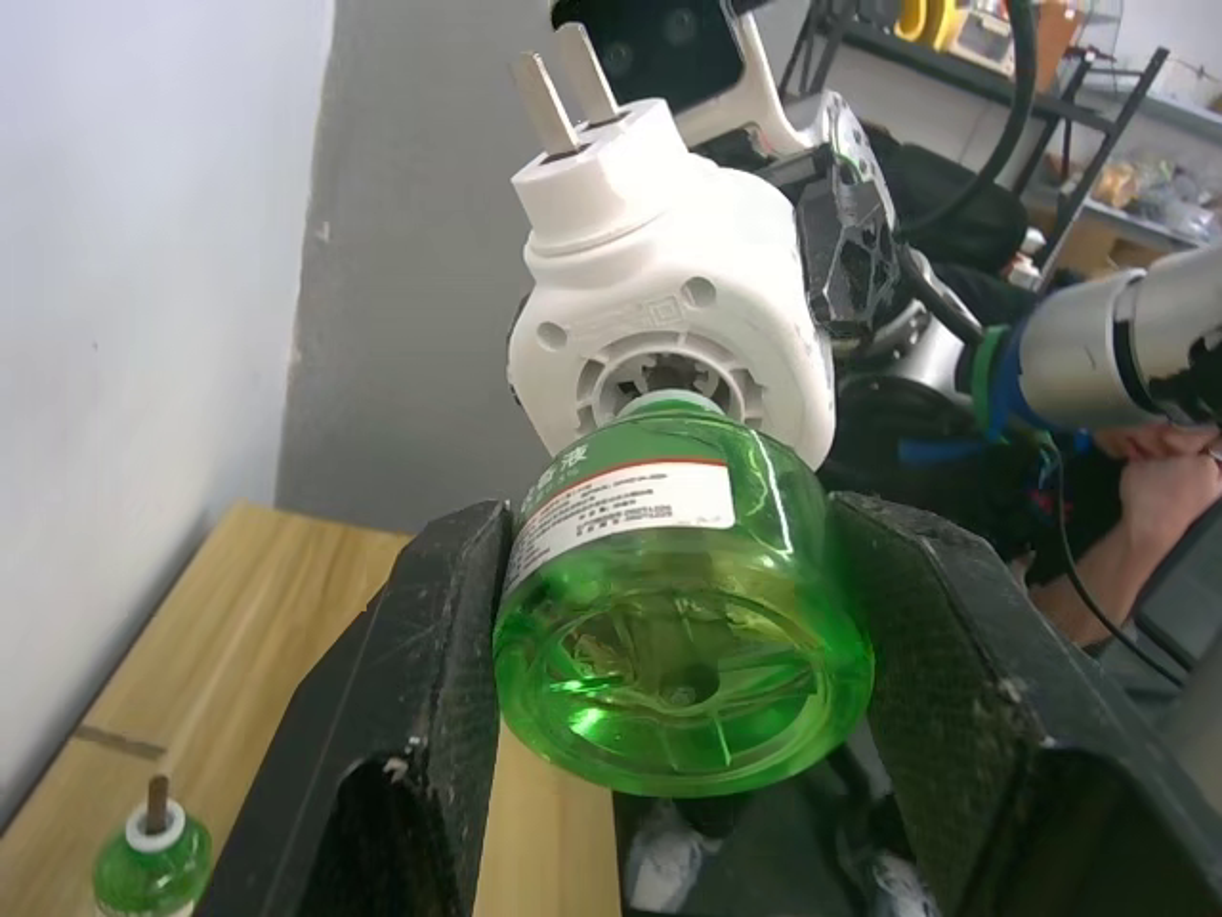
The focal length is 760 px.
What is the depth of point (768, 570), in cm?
7.8
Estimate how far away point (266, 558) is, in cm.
52.4
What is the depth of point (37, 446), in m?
0.304
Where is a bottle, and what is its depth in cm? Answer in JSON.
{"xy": [678, 595], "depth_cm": 7.9}
